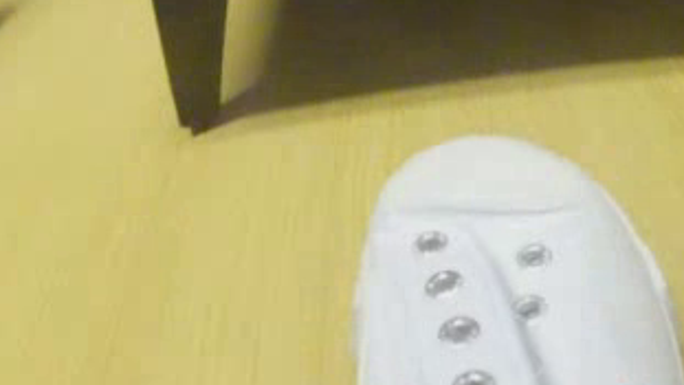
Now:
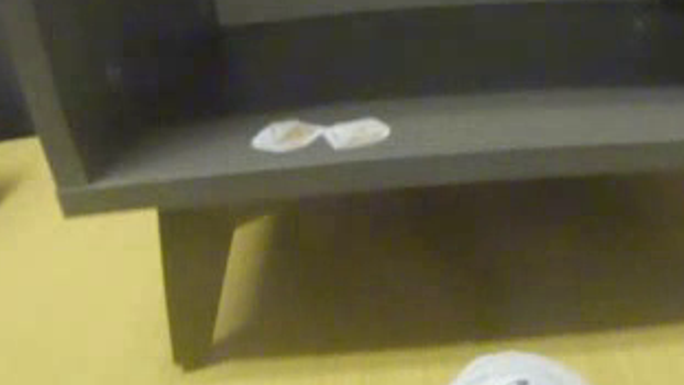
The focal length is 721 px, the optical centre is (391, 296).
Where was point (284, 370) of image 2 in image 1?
[303, 117]
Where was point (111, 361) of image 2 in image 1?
[113, 141]
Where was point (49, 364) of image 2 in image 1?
[49, 157]
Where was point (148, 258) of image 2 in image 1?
[145, 30]
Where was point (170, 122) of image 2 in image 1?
out of view
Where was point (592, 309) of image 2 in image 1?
[641, 41]
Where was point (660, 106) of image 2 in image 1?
out of view
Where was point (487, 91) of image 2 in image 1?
out of view
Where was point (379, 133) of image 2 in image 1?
out of view
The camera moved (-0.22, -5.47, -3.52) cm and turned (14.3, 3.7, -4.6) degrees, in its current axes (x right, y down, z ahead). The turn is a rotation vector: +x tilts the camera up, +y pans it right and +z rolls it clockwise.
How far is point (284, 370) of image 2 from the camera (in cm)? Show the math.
In image 1: (303, 117)
Lens distortion: too large to triangulate
Estimated depth ≈ 34.5 cm
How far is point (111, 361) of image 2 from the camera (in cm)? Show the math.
In image 1: (113, 141)
Lens distortion: too large to triangulate
Estimated depth ≈ 36.3 cm
